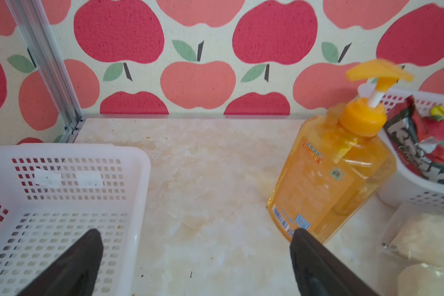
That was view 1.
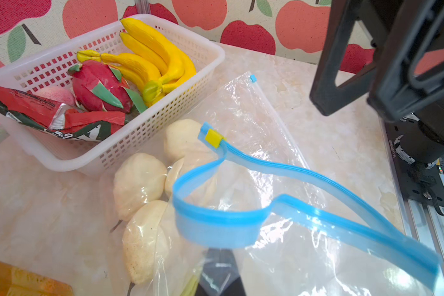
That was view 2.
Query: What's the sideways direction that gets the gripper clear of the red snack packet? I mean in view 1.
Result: Left.
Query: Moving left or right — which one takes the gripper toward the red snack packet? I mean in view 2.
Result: Left.
